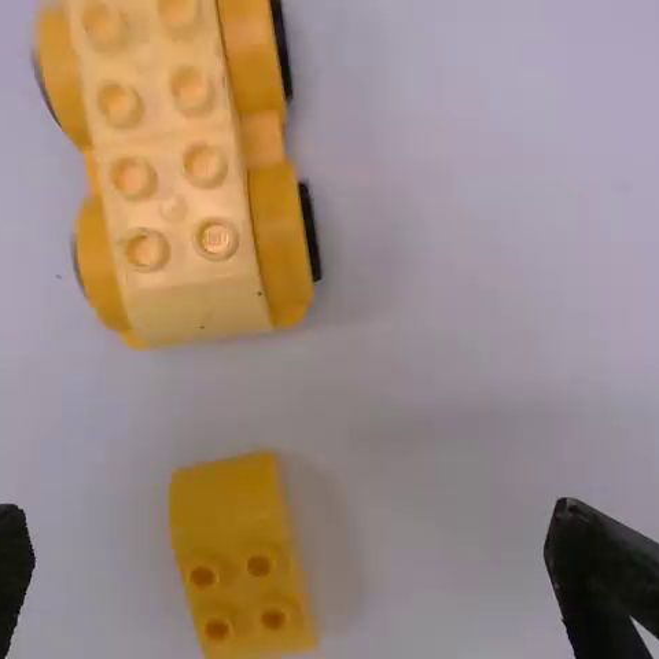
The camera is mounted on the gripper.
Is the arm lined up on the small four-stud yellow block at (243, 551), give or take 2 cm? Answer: no
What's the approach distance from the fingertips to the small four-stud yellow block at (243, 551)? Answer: approx. 1.5 in
